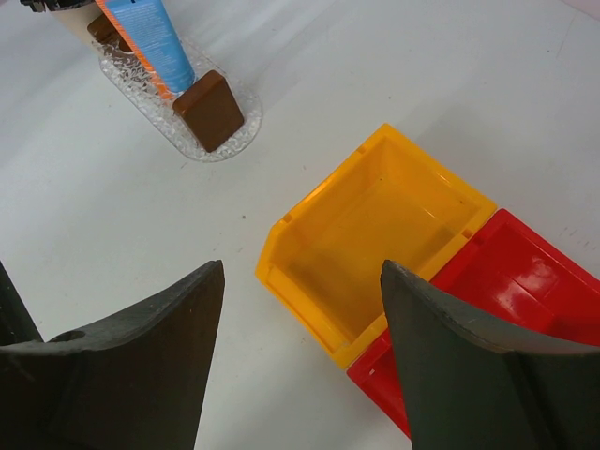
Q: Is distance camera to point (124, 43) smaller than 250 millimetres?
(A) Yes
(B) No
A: B
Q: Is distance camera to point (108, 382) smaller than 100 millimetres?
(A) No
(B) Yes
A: B
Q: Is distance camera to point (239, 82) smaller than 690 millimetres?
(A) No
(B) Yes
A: B
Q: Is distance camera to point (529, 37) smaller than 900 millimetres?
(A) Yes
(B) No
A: A
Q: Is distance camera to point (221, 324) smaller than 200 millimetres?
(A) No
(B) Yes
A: A
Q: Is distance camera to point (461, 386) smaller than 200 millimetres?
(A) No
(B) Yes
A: B
